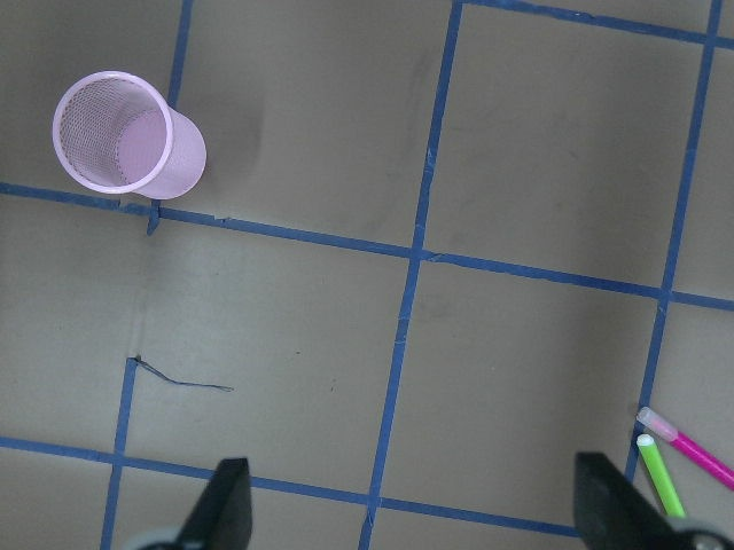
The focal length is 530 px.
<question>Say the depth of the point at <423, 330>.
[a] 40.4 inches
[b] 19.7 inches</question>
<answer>b</answer>
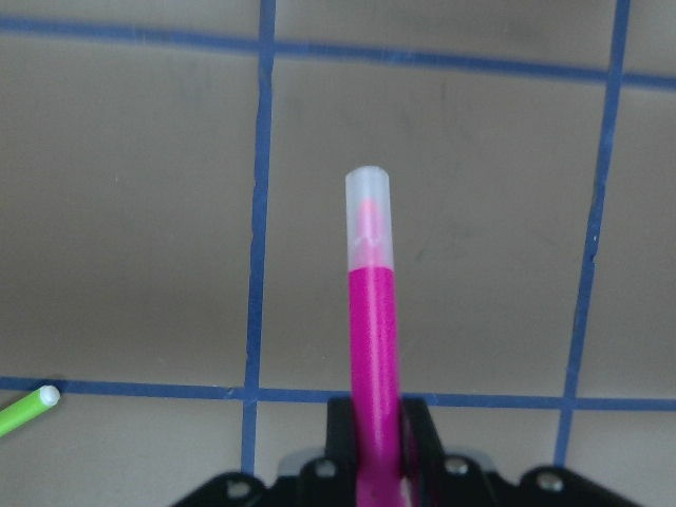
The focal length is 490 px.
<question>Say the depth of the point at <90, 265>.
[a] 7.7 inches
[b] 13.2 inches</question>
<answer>b</answer>
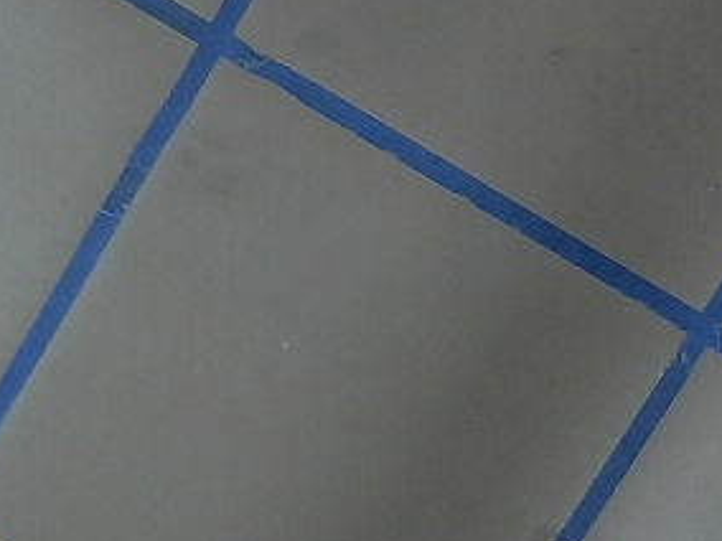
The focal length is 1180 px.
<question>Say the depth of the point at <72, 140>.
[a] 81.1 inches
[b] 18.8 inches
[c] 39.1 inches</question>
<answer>b</answer>
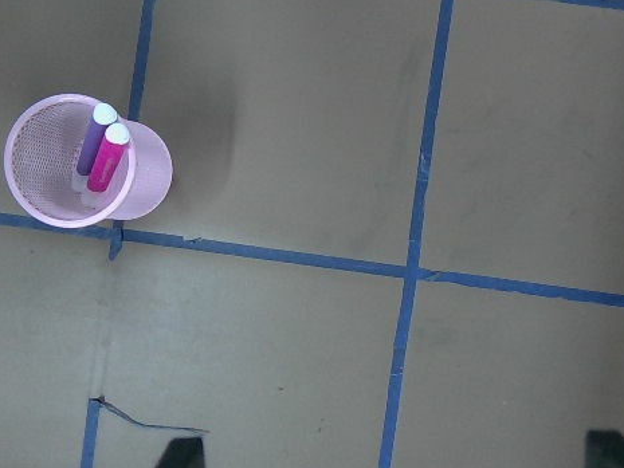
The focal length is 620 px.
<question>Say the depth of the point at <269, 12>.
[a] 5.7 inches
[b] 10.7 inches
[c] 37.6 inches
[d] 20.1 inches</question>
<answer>d</answer>
